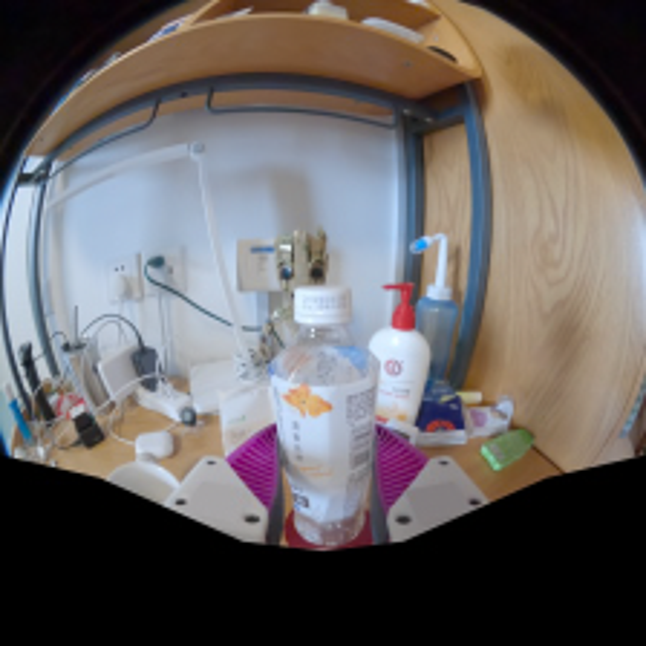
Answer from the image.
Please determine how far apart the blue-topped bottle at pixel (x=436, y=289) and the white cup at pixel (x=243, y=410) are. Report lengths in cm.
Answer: Around 30.5 cm, point to point.
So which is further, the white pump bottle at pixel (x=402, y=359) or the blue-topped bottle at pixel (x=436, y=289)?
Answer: The blue-topped bottle is further away.
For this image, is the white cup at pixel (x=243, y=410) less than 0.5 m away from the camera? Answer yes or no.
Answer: Yes
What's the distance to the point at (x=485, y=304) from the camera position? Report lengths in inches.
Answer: Roughly 13.3 in from the viewpoint.
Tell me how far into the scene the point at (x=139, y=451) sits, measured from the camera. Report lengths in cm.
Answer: Around 21.5 cm.
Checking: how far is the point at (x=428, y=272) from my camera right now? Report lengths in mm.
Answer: Estimated at 458 mm.
